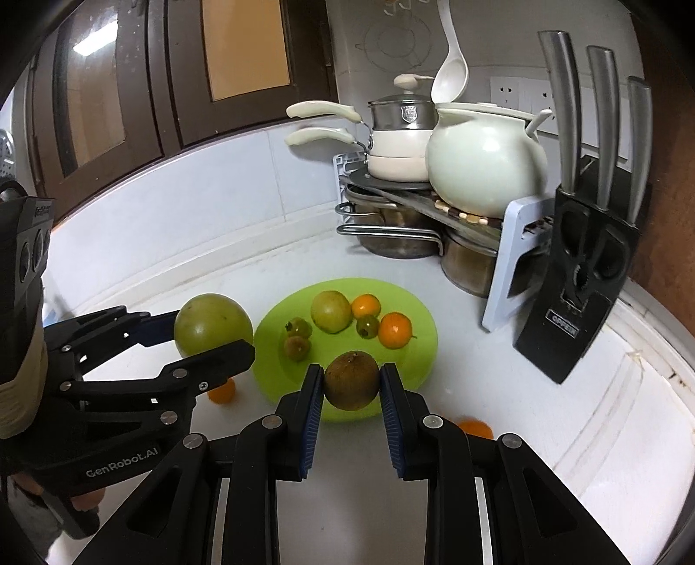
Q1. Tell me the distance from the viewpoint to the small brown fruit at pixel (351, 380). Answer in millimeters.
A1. 106 millimeters.

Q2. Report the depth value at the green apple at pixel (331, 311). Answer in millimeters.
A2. 308 millimeters.

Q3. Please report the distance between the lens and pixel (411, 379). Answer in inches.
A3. 10 inches.

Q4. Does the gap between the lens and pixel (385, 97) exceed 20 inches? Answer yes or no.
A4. No.

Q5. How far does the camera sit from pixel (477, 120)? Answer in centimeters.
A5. 20 centimeters.

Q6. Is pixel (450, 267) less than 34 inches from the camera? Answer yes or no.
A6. Yes.

